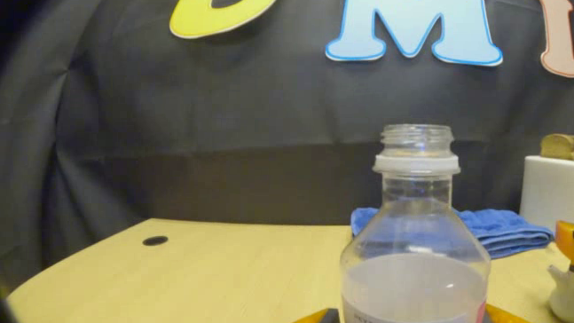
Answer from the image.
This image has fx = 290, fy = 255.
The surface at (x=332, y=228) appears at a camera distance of 0.564 metres.
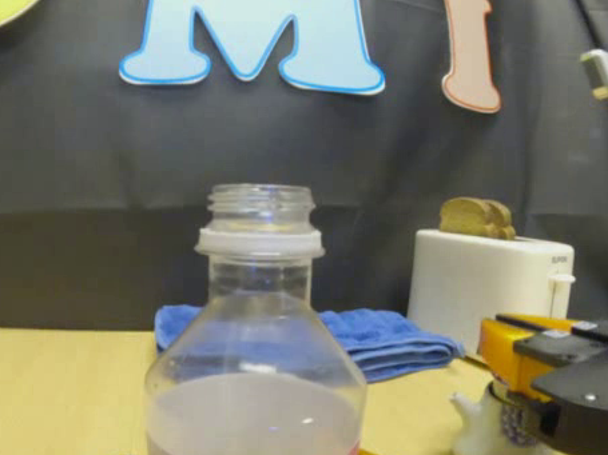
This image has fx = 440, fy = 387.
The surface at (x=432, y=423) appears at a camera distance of 0.339 metres.
